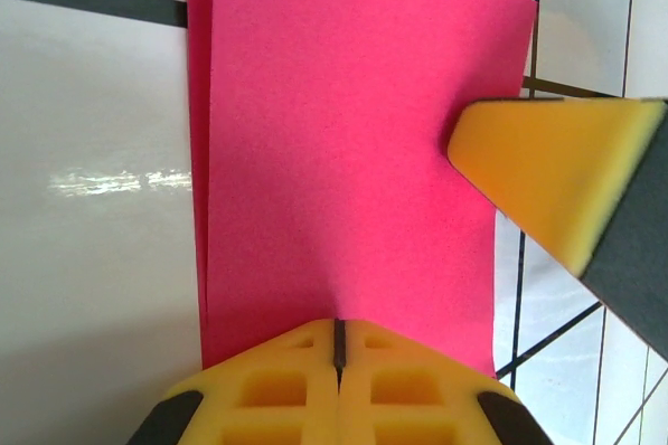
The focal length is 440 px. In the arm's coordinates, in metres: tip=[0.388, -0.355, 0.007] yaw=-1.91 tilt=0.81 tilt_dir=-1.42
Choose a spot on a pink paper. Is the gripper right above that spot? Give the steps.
Pink paper: pixel (353, 51)
Spot straight below the gripper: (331, 337)
Gap right in the picture ≈ 0.004 m
Gap up in the picture ≈ 0.060 m
Picture right, in the arm's axes = (cos(yaw), sin(yaw)) = (cos(-1.91), sin(-1.91)) = (-0.333, -0.943)
Picture up, in the arm's axes = (-sin(yaw), cos(yaw)) = (0.943, -0.333)
Move = gap right × picture right + gap up × picture up = 0.004 × (-0.333, -0.943) + 0.060 × (0.943, -0.333) = (0.055, -0.024) m
New position = tip + move = (0.388, -0.355) + (0.055, -0.024) = (0.443, -0.379) m
Distance to move = √(0.055² + (-0.024)²) = 0.060 m
Lined up (within 0.02 m)? 0.060 ≥ 0.02, so no
